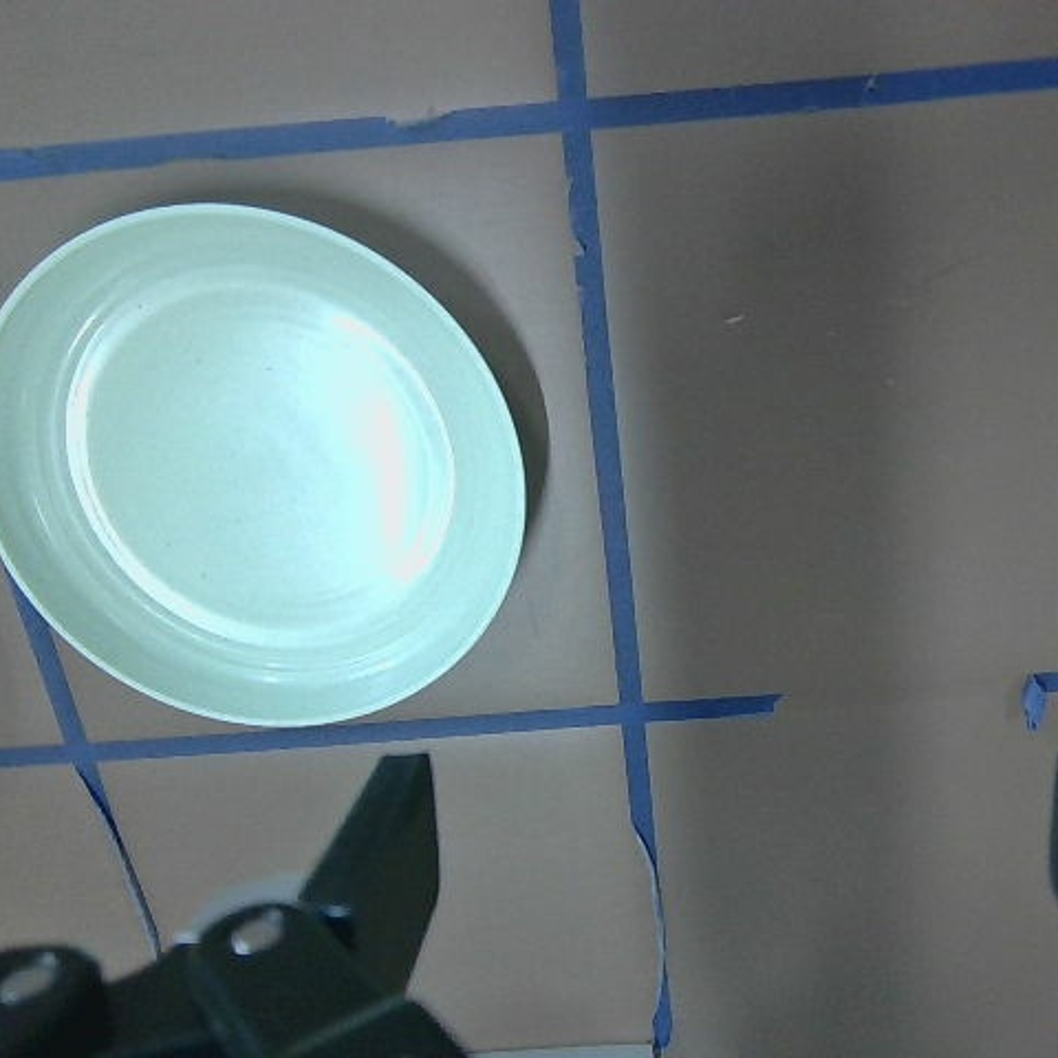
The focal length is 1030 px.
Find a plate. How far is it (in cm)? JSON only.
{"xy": [245, 463], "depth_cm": 38.4}
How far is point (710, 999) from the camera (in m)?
0.498
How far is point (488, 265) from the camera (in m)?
0.363
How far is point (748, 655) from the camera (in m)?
0.425
